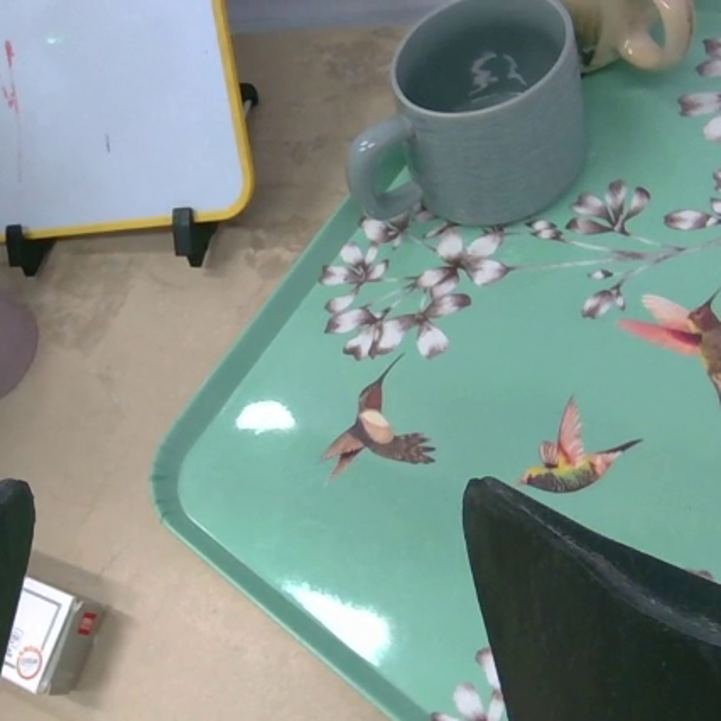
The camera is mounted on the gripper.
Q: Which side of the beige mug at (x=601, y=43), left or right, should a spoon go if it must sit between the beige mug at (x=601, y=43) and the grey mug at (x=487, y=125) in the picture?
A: left
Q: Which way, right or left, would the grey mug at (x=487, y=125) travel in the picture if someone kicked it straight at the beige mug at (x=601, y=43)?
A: right
